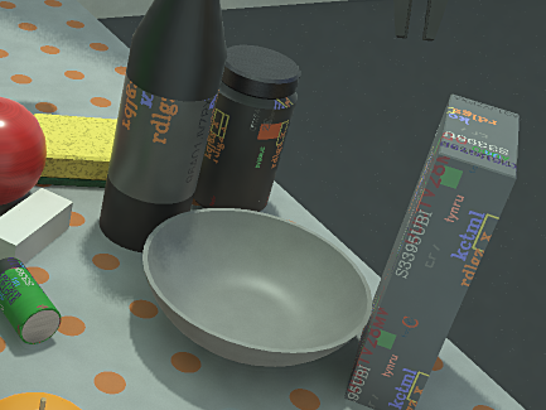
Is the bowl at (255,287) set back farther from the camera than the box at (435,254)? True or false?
true
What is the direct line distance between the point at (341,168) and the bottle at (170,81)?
~2280 millimeters
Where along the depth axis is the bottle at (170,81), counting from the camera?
Around 586 millimeters.
